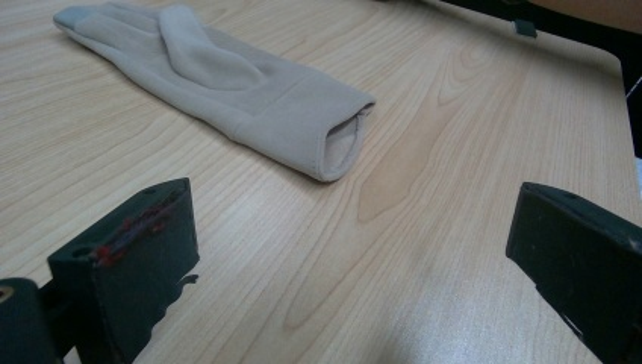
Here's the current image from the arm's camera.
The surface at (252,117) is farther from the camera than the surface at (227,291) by 7.1 cm.
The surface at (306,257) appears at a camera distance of 13.6 cm.
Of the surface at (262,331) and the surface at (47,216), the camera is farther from the surface at (47,216).
